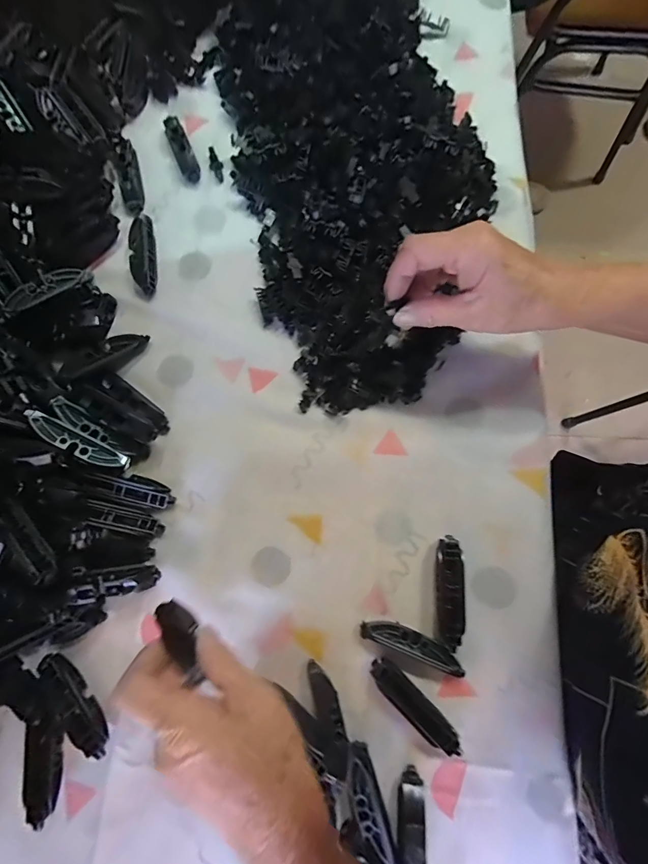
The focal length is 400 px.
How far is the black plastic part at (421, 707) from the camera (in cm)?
29.5
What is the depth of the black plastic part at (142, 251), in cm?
37.8
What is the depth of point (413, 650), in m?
0.298
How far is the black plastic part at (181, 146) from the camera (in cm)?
40.1
